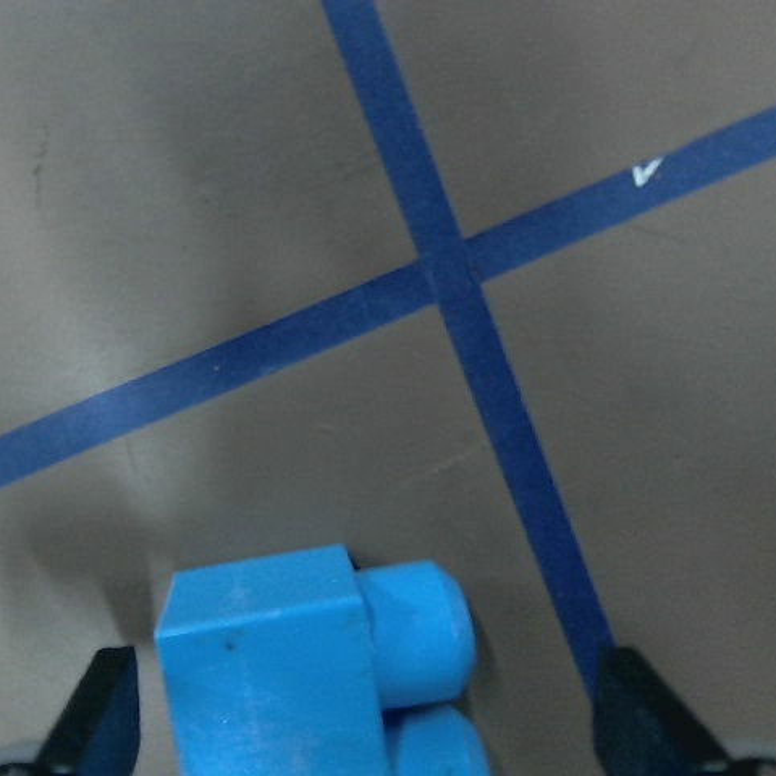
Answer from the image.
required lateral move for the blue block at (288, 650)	left
